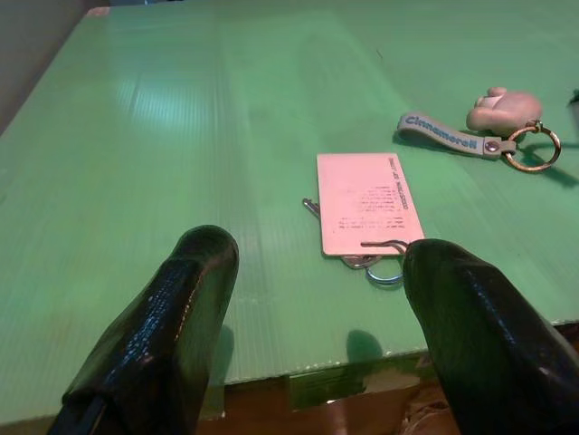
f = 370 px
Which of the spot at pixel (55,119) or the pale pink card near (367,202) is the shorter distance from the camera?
The nearer to the camera, of the spot at pixel (55,119) and the pale pink card near (367,202), is the pale pink card near (367,202).
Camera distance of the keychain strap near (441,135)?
Seen from the camera, the keychain strap near (441,135) lies at a depth of 23.0 centimetres.
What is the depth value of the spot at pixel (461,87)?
Relative to the camera, the spot at pixel (461,87) sits at a depth of 29.2 centimetres.
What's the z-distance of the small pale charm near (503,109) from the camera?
The depth of the small pale charm near (503,109) is 23.0 centimetres.
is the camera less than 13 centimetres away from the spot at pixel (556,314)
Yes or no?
no
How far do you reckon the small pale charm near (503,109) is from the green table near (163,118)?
The small pale charm near (503,109) and the green table near (163,118) are 22.7 centimetres apart.
